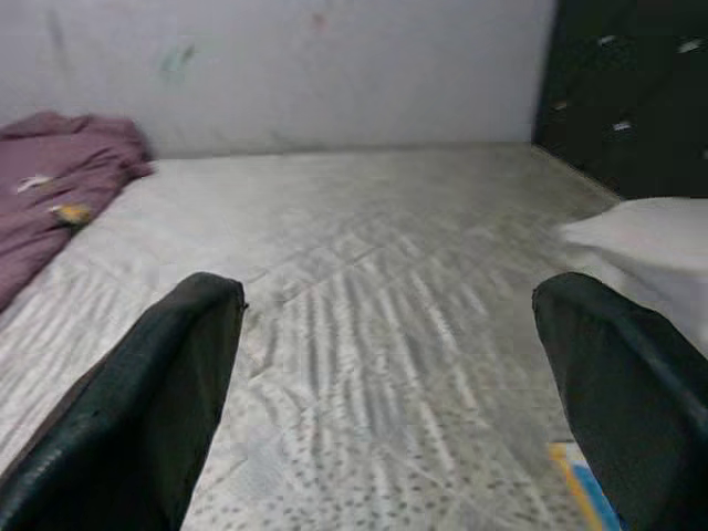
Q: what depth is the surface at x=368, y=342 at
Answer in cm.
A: roughly 64.9 cm
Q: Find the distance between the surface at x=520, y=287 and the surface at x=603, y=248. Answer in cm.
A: roughly 14.1 cm
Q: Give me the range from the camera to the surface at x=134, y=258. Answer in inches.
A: roughly 34.3 in
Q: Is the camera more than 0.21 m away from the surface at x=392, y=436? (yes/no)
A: yes
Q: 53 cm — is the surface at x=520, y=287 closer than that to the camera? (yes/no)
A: no
